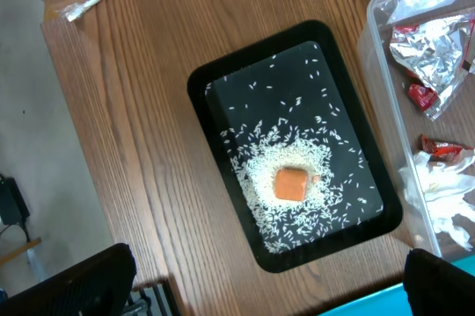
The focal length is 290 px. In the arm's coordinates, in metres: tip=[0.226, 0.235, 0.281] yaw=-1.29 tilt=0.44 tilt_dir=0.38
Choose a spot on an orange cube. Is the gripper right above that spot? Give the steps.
Orange cube: at (291, 179)
Going straight down, the gripper lands at: (278, 182)
Gap right in the picture ≈ 0.016 m
Gap up in the picture ≈ 0.005 m
Picture right, in the arm's axes = (cos(yaw), sin(yaw)) = (cos(-1.29), sin(-1.29)) = (0.277, -0.961)
Picture up, in the arm's axes = (-sin(yaw), cos(yaw)) = (0.961, 0.277)
Move = gap right · picture right + gap up · picture up = 0.016 · (0.277, -0.961) + 0.005 · (0.961, 0.277) = (0.009, -0.014) m
Target = tip + move = (0.226, 0.235) + (0.009, -0.014) = (0.235, 0.221) m
Distance to move = √(0.009² + (-0.014)²) = 0.017 m
Lined up (within 0.02 m)? 0.017 < 0.02, so yes
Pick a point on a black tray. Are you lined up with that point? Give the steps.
Black tray: at (310, 31)
Going straight down, the gripper lands at: (278, 182)
Gap right in the picture ≈ 0.039 m
Gap up in the picture ≈ 0.195 m
Picture right, in the arm's axes = (cos(yaw), sin(yaw)) = (cos(-1.29), sin(-1.29)) = (0.277, -0.961)
Picture up, in the arm's axes = (-sin(yaw), cos(yaw)) = (0.961, 0.277)
Move = gap right · picture right + gap up · picture up = 0.039 · (0.277, -0.961) + 0.195 · (0.961, 0.277) = (0.198, 0.017) m
Target = tip + move = (0.226, 0.235) + (0.198, 0.017) = (0.424, 0.252) m
Distance to move = √(0.198² + 0.017²) = 0.199 m
Lined up (within 0.02 m)? 0.199 ≥ 0.02, so no
